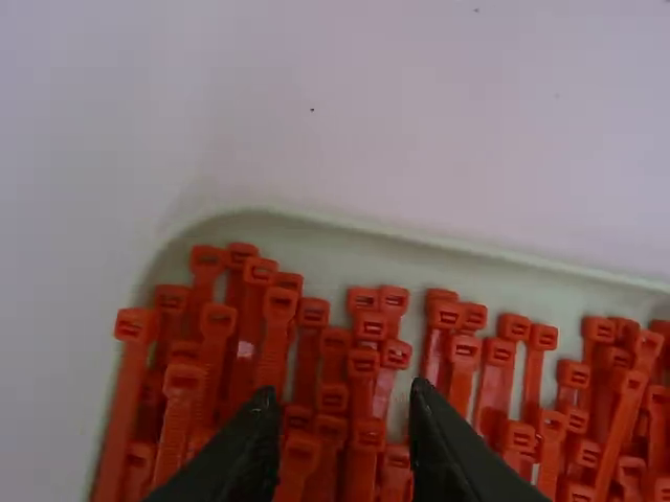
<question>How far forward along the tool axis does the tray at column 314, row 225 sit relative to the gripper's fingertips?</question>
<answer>2 inches</answer>
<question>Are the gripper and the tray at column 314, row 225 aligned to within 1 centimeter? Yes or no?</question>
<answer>no</answer>
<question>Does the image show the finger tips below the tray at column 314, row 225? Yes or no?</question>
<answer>yes</answer>
